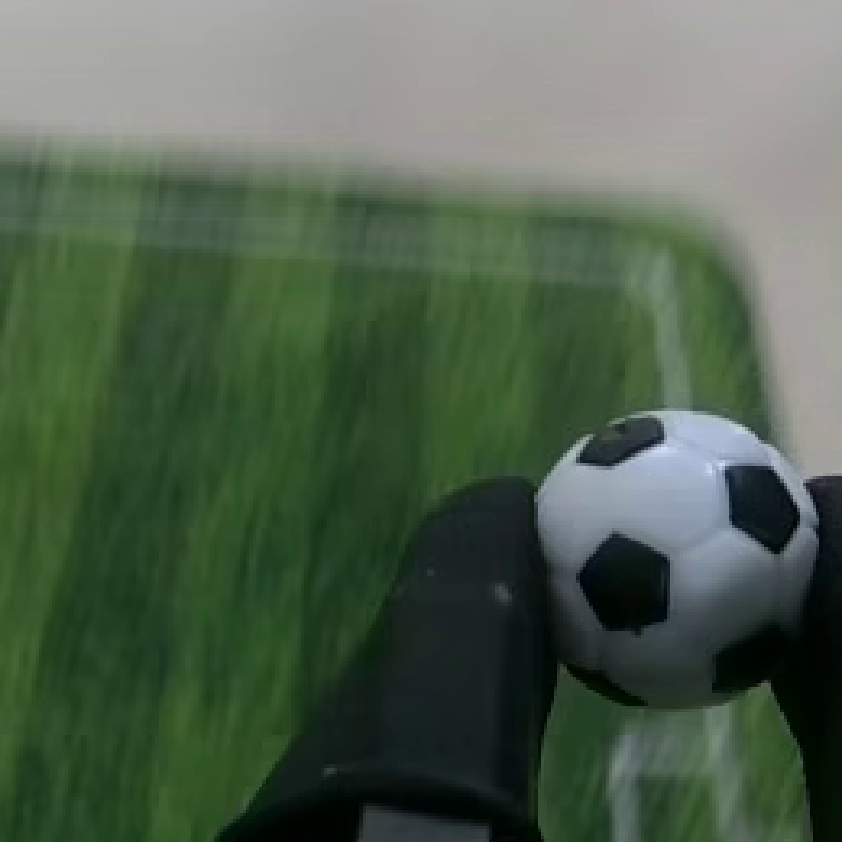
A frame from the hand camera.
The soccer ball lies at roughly 8.4 centimeters from the camera.
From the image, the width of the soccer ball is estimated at 1.8 centimeters.
